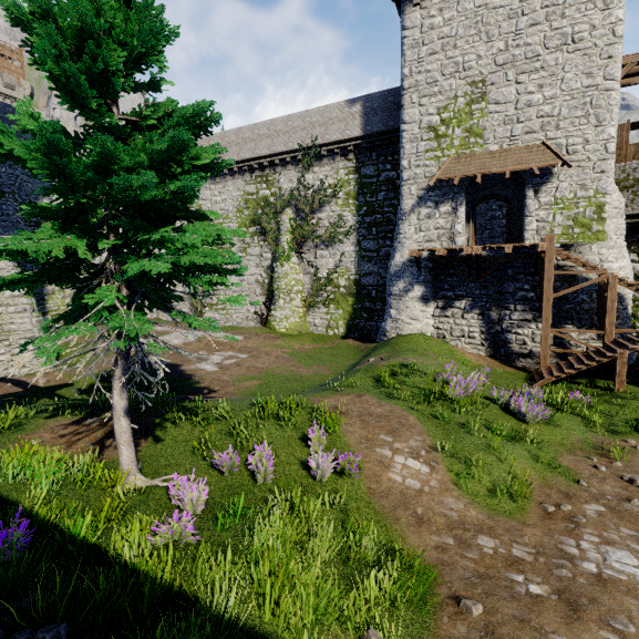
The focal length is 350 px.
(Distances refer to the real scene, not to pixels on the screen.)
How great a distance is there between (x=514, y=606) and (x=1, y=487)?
846cm

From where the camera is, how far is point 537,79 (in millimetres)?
17054

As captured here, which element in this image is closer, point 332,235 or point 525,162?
point 525,162

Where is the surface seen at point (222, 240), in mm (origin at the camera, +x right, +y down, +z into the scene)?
(-2551, -2064, 9167)

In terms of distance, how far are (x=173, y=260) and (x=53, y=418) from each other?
24.8ft

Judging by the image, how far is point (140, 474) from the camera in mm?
7435

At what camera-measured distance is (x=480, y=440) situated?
965 centimetres

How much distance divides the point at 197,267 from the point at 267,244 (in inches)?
879

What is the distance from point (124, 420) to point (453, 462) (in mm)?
7489

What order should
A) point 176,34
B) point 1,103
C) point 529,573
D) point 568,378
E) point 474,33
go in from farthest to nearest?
point 1,103, point 474,33, point 568,378, point 176,34, point 529,573

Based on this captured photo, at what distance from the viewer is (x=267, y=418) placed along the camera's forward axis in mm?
10146

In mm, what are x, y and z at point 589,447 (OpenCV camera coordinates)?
(7736, 3666, 10330)

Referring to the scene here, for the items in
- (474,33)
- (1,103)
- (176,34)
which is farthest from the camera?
(1,103)

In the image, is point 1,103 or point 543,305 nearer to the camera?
point 543,305

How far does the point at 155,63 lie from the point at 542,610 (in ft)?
37.3

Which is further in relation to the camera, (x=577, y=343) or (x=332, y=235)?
(x=332, y=235)

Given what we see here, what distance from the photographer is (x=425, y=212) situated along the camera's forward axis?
19994 millimetres

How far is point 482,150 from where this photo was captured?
18425 millimetres

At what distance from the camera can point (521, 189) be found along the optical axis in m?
18.6

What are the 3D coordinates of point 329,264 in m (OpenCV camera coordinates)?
(0.70, -4.15, 26.19)

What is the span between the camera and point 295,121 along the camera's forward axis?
83.8 feet

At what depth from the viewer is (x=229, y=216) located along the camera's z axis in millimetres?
29702

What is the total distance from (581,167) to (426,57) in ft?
32.6
